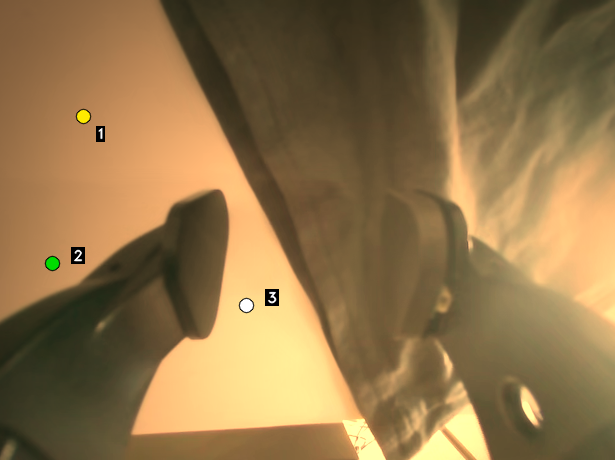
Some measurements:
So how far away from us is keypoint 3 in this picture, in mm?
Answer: 123
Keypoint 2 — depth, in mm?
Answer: 108
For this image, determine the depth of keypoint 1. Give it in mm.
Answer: 103
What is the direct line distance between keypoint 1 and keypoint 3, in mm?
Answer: 77
